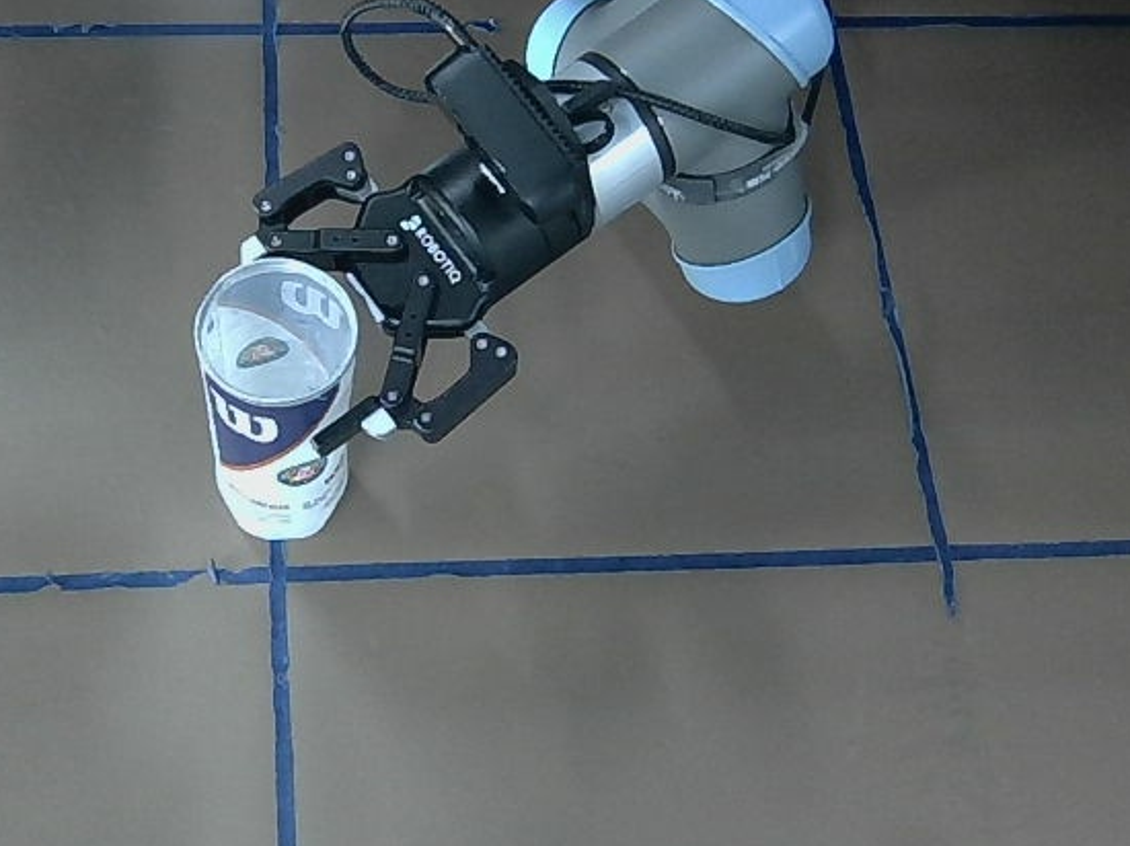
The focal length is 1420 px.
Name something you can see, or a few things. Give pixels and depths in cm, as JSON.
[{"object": "clear tennis ball can", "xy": [278, 337], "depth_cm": 74.7}]
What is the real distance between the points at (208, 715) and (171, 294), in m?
0.272
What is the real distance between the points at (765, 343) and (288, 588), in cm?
34.6
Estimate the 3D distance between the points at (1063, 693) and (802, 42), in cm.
42.2
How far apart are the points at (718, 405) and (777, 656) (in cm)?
16.0
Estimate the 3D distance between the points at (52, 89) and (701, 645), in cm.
56.0
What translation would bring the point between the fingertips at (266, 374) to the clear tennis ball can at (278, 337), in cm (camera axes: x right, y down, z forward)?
0.2, -2.1, 5.6
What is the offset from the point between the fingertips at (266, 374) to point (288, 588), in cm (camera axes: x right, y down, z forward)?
0.2, 12.2, 14.1
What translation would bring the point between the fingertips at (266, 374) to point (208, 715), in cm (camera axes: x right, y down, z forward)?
-4.1, 19.1, 11.2
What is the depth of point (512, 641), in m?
0.823
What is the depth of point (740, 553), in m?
0.851
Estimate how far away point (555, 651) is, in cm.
82.0
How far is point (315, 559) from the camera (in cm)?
83.8
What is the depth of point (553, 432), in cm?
87.9
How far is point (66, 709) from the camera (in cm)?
80.0
